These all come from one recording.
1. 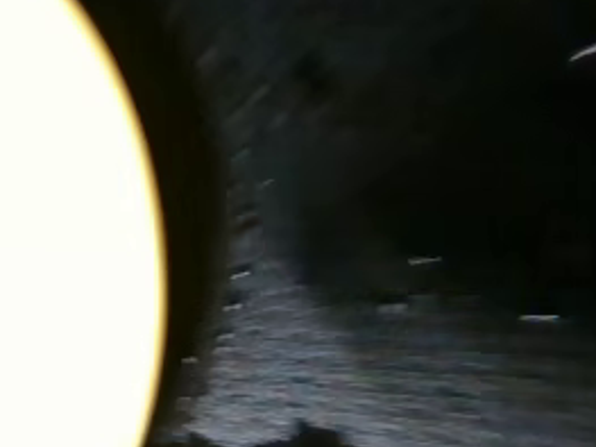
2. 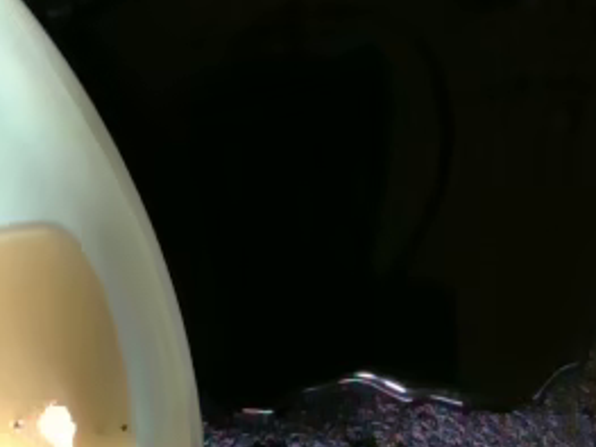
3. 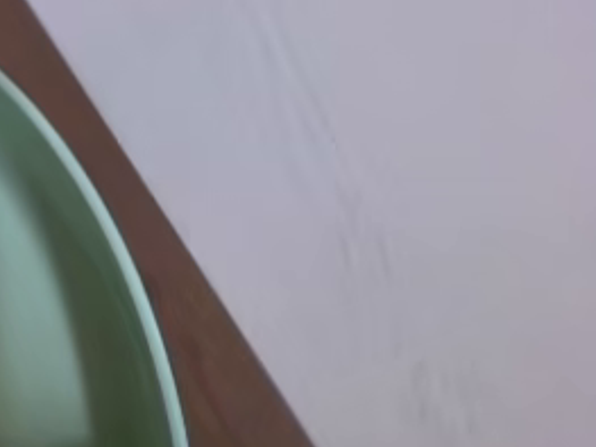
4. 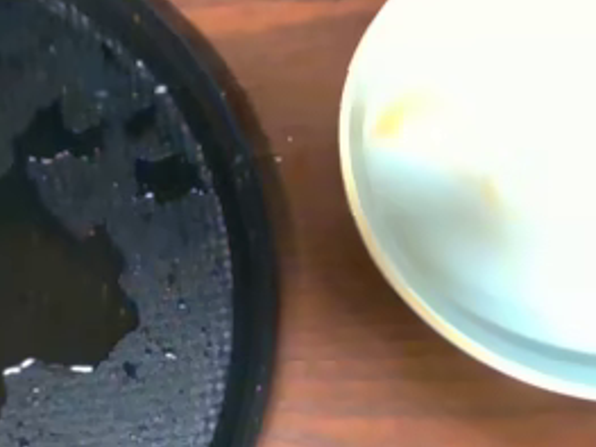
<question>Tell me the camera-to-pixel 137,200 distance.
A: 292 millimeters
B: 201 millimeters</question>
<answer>A</answer>
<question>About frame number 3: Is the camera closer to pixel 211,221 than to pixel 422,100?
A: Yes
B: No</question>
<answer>B</answer>
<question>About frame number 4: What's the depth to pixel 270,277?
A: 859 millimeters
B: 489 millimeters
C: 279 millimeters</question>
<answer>C</answer>
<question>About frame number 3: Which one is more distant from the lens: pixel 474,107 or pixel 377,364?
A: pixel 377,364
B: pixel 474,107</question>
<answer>A</answer>
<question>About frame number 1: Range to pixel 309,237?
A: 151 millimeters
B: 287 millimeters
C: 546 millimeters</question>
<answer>A</answer>
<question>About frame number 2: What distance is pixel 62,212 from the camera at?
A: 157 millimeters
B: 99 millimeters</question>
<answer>B</answer>
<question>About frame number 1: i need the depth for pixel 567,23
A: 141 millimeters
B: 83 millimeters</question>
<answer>A</answer>
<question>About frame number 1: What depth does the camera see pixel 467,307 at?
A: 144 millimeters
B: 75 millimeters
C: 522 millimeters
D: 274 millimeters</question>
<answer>A</answer>
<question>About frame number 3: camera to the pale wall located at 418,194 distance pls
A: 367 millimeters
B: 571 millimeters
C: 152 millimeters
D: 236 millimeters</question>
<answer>B</answer>
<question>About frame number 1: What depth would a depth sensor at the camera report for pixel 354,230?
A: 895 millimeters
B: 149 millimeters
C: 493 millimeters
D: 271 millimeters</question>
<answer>B</answer>
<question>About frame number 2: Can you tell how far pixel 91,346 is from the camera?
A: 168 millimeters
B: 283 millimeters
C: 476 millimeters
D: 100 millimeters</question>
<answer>D</answer>
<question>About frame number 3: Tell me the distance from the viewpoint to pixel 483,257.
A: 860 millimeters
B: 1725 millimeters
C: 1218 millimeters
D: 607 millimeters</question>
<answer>D</answer>
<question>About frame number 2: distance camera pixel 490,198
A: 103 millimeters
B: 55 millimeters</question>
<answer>A</answer>
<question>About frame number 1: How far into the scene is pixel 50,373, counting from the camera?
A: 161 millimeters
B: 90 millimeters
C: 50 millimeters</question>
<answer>A</answer>
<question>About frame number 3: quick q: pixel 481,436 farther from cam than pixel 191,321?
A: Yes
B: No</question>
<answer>A</answer>
